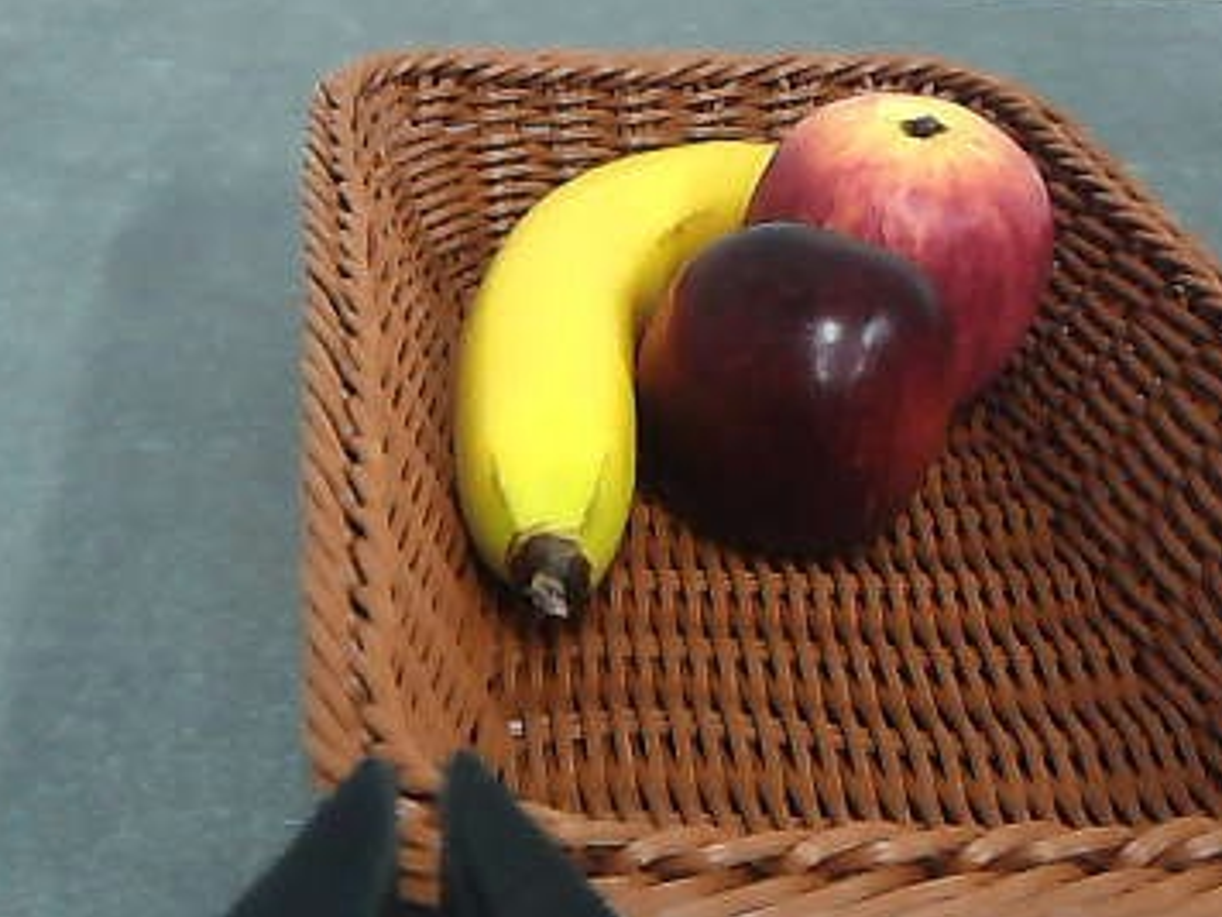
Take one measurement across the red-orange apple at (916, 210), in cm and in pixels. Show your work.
True size ≈ 6.7 cm
Opposite edges: (808, 118), (1035, 311)
Size in the image = √((1035 − 808)² + (311 − 118)²) = 298 px
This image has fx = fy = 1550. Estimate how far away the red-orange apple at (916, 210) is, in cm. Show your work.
Depth = focal length × true size ÷ size in the image = 1550 × 6.7 ÷ 298 = 34.8 cm
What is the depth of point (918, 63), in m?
0.430
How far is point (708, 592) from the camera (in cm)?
31.6
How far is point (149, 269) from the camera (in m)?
0.446
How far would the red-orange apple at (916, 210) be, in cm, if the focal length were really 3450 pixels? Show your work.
Depth = focal length × true size ÷ size in the image = 3450 × 6.7 ÷ 298 = 77.6 cm
